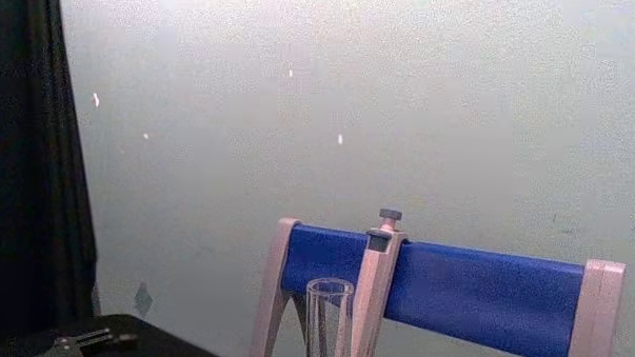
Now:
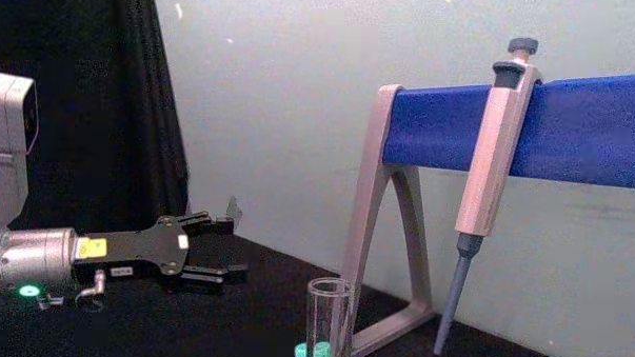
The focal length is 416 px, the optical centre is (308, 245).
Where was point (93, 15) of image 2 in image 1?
[1, 95]
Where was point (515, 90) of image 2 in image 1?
[384, 252]
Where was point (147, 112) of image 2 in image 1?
[56, 192]
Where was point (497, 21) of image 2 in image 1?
[380, 165]
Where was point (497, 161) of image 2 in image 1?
[373, 308]
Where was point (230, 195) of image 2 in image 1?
[140, 280]
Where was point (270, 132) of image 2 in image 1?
[182, 226]
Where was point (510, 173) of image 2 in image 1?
[384, 315]
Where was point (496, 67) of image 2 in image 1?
[369, 234]
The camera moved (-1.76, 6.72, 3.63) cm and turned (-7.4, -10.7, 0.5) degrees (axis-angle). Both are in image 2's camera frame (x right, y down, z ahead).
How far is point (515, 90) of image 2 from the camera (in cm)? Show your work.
Match in image 1: (384, 252)
Lens distortion: small
Corrected for the turn = (384, 252) rotated by (7.4, 10.7, -0.5) degrees = (469, 196)
Shift in y = 196 - 90 = 106 px
Pixels from centre = 196 - 245 = -49 px
Depth = (focal length · move down - pixels from centre · move ahead) / shift = (416 · 6.72 - (-49) · 3.63) / 106 = (2795.52 - (-177.87)) / 106 = 2973.39 / 106 = 28.1 cm
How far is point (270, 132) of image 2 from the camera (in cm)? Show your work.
Match in image 1: (182, 226)
Lens distortion: small
Corrected for the turn = (182, 226) rotated by (7.4, 10.7, -0.5) degrees = (262, 174)
Shift in y = 174 - 132 = 42 px
Pixels from centre = 174 - 245 = -71 px
Depth = (focal length · move down - pixels from centre · move ahead) / shift = (416 · 6.72 - (-71) · 3.63) / 42 = (2795.52 - (-257.73)) / 42 = 3053.25 / 42 = 72.7 cm
